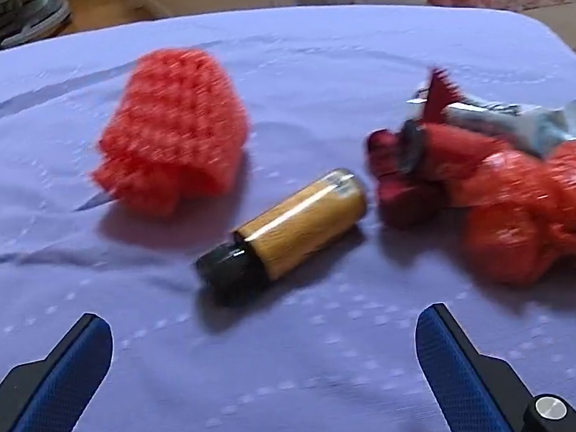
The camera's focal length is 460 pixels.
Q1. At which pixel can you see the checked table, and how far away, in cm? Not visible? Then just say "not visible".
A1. not visible

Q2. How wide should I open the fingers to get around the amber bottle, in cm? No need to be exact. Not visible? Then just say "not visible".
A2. 2 centimetres.

